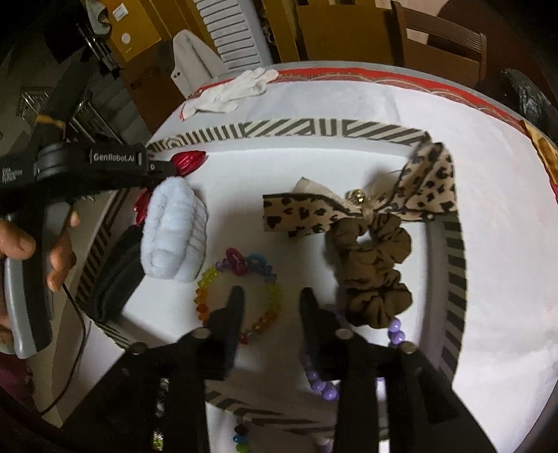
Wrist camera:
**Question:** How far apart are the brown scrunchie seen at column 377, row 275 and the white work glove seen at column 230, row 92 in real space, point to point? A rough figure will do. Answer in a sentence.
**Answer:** They're about 362 millimeters apart.

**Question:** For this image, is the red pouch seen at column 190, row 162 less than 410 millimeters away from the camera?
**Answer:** Yes.

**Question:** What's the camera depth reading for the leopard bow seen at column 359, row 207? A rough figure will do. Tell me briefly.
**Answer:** Maybe 138 millimeters.

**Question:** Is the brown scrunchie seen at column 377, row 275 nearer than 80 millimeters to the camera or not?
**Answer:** No.

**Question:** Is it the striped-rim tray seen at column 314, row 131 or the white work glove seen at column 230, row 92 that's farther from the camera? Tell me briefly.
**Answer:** The white work glove, by depth.

